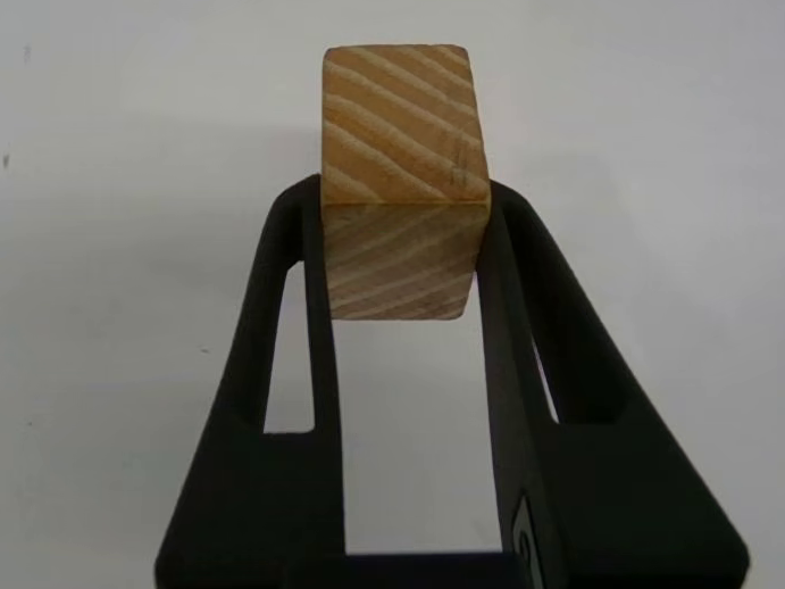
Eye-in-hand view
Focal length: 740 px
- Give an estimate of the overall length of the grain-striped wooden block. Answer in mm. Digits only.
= 50
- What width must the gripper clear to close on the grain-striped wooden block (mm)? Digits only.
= 27
